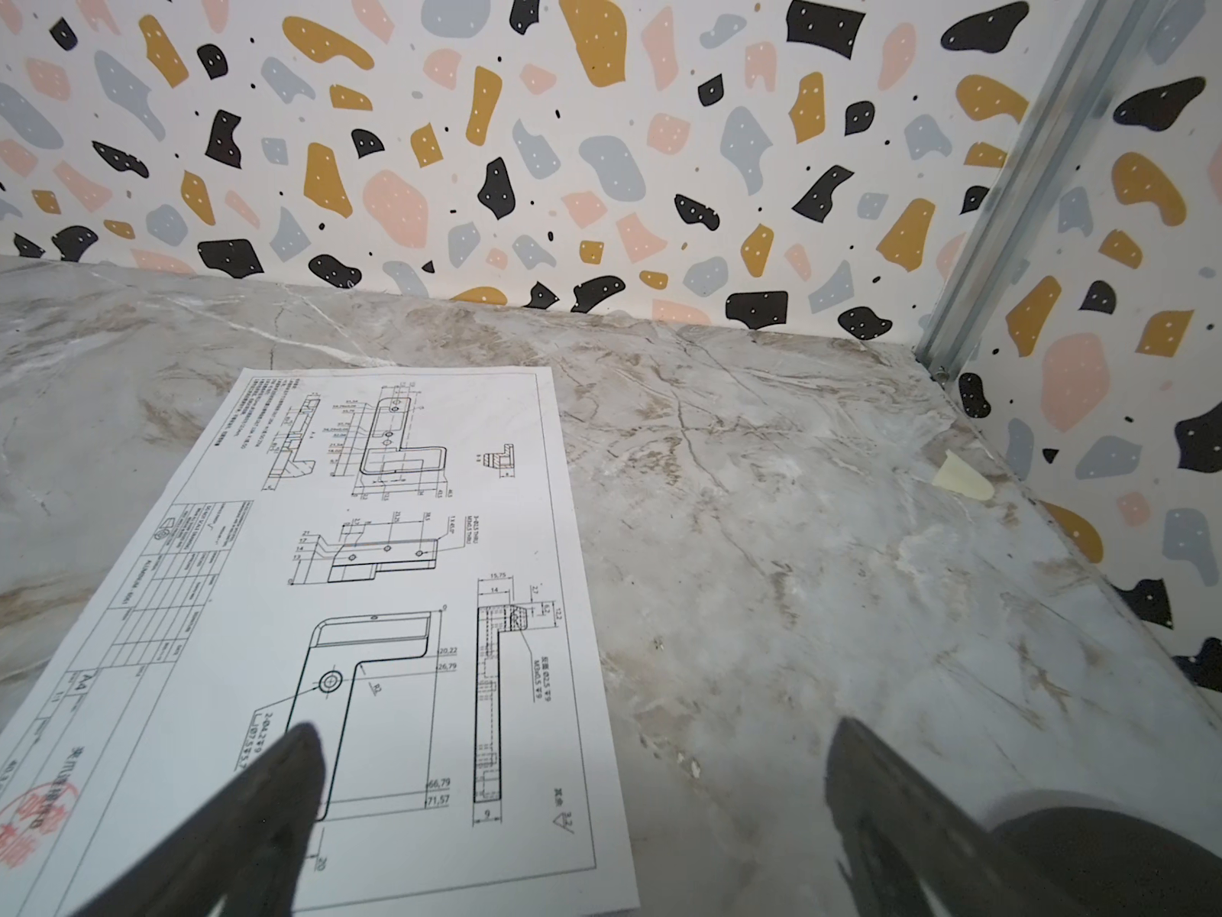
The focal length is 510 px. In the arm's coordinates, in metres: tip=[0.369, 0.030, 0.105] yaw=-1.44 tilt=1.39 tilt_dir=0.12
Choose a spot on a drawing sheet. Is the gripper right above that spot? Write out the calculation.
Drawing sheet: pixel (347, 584)
Going straight down, the gripper lands at: (551, 906)
Gap right in the picture ≈ -0.094 m
Gap up in the picture ≈ 0.105 m
Picture right, in the arm's axes = (cos(yaw), sin(yaw)) = (cos(-1.44), sin(-1.44)) = (0.130, -0.991)
Picture up, in the arm's axes = (-sin(yaw), cos(yaw)) = (0.991, 0.130)
Move = gap right · picture right + gap up · picture up = -0.094 · (0.130, -0.991) + 0.105 · (0.991, 0.130) = (0.092, 0.107) m
New position = tip + move = (0.369, 0.030) + (0.092, 0.107) = (0.461, 0.137) m
Distance to move = √(0.092² + 0.107²) = 0.141 m
Lined up (within 0.02 m)? 0.141 ≥ 0.02, so no
